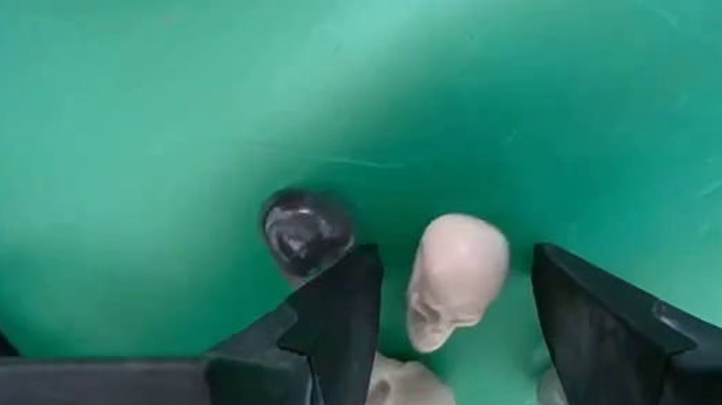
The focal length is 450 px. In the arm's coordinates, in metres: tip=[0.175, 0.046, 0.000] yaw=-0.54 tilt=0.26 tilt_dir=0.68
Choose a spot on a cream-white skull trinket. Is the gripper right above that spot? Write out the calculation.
Cream-white skull trinket: at (458, 278)
Where the gripper would land: (456, 266)
Offset right in the picture ~ -0.002 m
Offset up in the picture ~ 0.002 m
Picture right, in the arm's axes = (cos(yaw), sin(yaw)) = (cos(-0.54), sin(-0.54)) = (0.858, -0.514)
Picture up, in the arm's axes = (-sin(yaw), cos(yaw)) = (0.514, 0.858)
Move = offset right * picture right + offset up * picture up = -0.002 * (0.858, -0.514) + 0.002 * (0.514, 0.858) = (-0.001, 0.003) m
Goal = tip + move = (0.175, 0.046) + (-0.001, 0.003) = (0.174, 0.049) m
Length of the move = sqrt((-0.001)**2 + 0.003**2) = 0.003 m
Lined up (within 0.02 m)? 0.003 < 0.02, so yes
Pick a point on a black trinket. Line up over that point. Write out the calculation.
Black trinket: at (303, 228)
Where the gripper would land: (456, 266)
Offset right in the picture ~ -0.035 m
Offset up in the picture ~ 0.012 m
Picture right, in the arm's axes = (cos(yaw), sin(yaw)) = (cos(-0.54), sin(-0.54)) = (0.858, -0.514)
Picture up, in the arm's axes = (-sin(yaw), cos(yaw)) = (0.514, 0.858)
Move = offset right * picture right + offset up * picture up = -0.035 * (0.858, -0.514) + 0.012 * (0.514, 0.858) = (-0.024, 0.028) m
Goal = tip + move = (0.175, 0.046) + (-0.024, 0.028) = (0.151, 0.074) m
Length of the move = sqrt((-0.024)**2 + 0.028**2) = 0.037 m
Already lined up (within 0.02 m)? 0.037 >= 0.02, so no
